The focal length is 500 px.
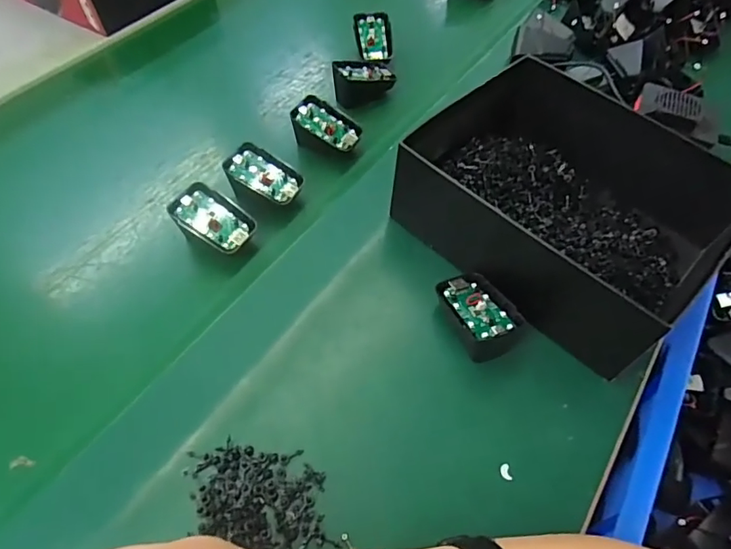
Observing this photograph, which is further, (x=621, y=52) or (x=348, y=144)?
(x=621, y=52)

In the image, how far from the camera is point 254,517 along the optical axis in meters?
0.317

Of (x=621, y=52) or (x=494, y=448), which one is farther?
(x=621, y=52)

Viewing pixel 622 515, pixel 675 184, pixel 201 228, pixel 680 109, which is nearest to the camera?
pixel 622 515

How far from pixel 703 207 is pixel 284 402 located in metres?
0.483

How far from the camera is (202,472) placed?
1.091 feet

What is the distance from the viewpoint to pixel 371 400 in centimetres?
37.3

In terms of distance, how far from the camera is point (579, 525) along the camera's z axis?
12.81 inches

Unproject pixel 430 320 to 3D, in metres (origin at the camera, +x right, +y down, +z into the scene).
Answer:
(0.053, 0.037, 0.406)

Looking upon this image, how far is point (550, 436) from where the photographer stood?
0.359 metres

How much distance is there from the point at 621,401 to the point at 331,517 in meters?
0.225

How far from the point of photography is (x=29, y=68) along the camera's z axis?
0.588 m

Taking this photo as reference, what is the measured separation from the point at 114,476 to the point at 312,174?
1.033ft

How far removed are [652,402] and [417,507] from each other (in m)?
0.229

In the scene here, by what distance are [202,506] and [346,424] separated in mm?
107

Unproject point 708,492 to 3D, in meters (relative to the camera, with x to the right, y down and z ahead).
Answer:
(0.338, 0.214, 0.495)

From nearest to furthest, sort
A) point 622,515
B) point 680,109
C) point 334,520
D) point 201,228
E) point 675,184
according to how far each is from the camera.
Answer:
point 334,520 < point 622,515 < point 201,228 < point 680,109 < point 675,184

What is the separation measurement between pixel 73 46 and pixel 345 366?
54.3 centimetres

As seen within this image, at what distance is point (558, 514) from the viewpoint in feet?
1.079

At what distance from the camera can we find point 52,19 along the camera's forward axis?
24.91 inches

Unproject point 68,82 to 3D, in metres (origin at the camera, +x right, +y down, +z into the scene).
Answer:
(-0.341, -0.221, 0.578)

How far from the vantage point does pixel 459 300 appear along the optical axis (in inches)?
15.39

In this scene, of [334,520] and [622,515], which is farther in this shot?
[622,515]
